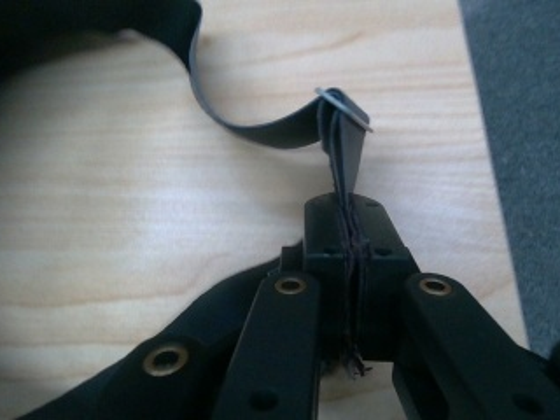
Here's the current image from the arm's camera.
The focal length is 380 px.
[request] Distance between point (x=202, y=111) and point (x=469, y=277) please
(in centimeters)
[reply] Just about 11.2cm.
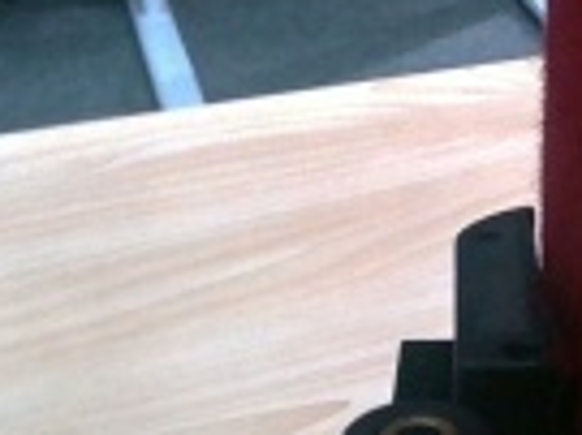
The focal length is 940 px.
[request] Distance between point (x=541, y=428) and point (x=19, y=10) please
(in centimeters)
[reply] Just about 180.7cm.
